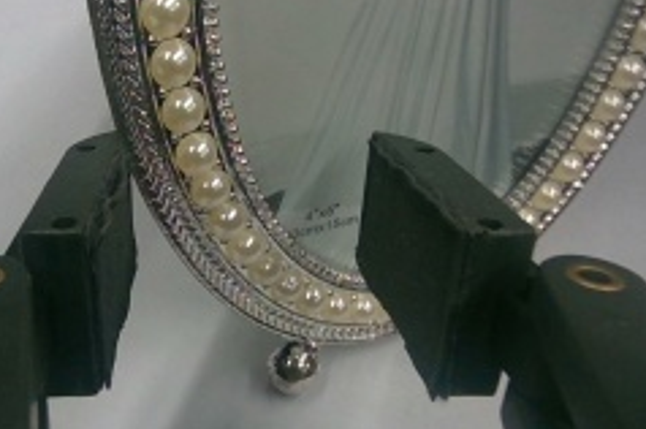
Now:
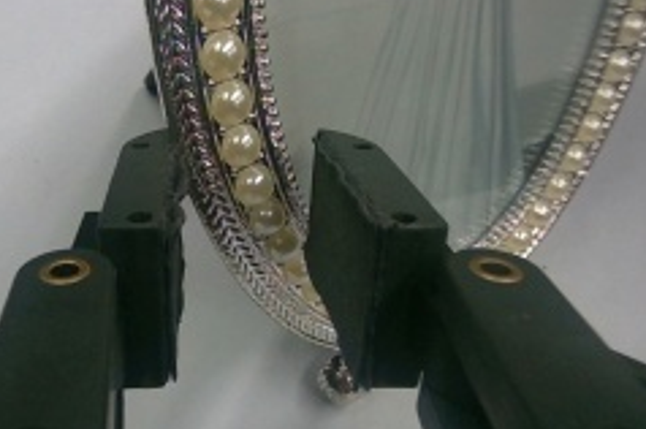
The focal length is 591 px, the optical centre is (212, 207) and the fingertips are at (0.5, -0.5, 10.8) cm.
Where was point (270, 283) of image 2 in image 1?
[236, 284]
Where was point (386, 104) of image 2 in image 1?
[357, 84]
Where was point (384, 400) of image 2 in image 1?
[336, 387]
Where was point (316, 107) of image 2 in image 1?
[272, 79]
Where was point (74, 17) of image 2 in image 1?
out of view
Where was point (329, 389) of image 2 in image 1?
[276, 377]
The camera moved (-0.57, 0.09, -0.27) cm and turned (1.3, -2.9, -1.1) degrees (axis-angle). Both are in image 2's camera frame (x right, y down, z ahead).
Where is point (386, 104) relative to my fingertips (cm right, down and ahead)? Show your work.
In image 1: (357, 84)
Lens distortion: small
Without the rotation = (357, 84) rotated by (-1.3, 2.9, 1.1) degrees = (391, 99)
Disparity in x = 391 - 386 = 5 px, too small to triangulate
Depth by eye: about 14.7 cm
Right of the camera = (x - centre x) * depth / focal length = (386 - 212) * 14.7 / 591 = 4.3 cm
Down from the camera = (y - centre y) * depth / focal length = (104 - 207) * 14.7 / 591 = -2.6 cm
From the fingertips = (right, down, depth) - fingertips = (4.3, -2.6, 14.7) - (0.5, -0.5, 10.8) = (3.8, -2.1, 3.9) cm
Would closing now pinch that exact spot? no
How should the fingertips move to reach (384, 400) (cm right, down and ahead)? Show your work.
In image 1: (336, 387)
Lens distortion: small
Without the rotation = (336, 387) rotated by (-1.3, 2.9, 1.1) degrees = (365, 407)
Disparity in x = 365 - 384 = -19 px
Pixels from centre = 365 - 212 = 153 px
Depth = (focal length * move right - pixels from centre * move ahead) / disparity = (591 * (-0.57) - 153 * (-0.27)) / (-19) = (-336.87 - (-41.31)) / (-19) = -295.56 / (-19) = 15.6 cm
Right of the camera = (x - centre x) * depth / focal length = (384 - 212) * 15.6 / 591 = 4.5 cm
Down from the camera = (y - centre y) * depth / focal length = (400 - 207) * 15.6 / 591 = 5.1 cm
From the fingertips = (right, down, depth) - fingertips = (4.5, 5.1, 15.6) - (0.5, -0.5, 10.8) = (4.0, 5.6, 4.8) cm
Would closing now pinch that exact spot? no
